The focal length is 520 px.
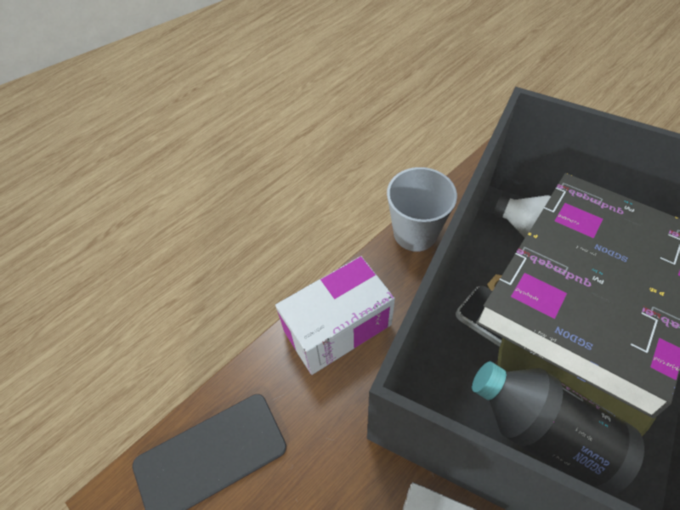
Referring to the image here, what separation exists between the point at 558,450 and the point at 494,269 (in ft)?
0.911

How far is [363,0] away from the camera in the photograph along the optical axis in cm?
249.7

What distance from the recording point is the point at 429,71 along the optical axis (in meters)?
2.206

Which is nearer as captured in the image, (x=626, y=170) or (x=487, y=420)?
(x=487, y=420)

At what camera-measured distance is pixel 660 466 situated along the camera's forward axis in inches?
20.97

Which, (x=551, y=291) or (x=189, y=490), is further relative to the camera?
(x=189, y=490)

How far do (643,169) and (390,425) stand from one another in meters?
0.418

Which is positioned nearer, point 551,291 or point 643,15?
point 551,291

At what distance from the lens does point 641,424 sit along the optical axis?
50.4 centimetres

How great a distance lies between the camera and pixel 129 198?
1892mm

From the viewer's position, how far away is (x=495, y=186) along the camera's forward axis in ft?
2.398

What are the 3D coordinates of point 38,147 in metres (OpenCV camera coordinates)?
(-1.196, -0.427, 2.045)

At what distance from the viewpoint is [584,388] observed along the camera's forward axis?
518 mm

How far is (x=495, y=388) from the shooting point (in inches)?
17.19

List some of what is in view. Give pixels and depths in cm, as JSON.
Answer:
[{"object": "book", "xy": [597, 294], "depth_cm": 45.3}, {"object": "box", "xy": [336, 314], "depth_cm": 56.0}, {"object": "phone", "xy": [209, 456], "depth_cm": 54.7}, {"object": "cup", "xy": [420, 202], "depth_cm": 69.2}]

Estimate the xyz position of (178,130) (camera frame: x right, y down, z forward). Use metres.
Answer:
(-0.650, -0.500, 2.070)

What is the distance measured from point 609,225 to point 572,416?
0.659ft

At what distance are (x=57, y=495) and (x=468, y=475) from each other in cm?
131.2
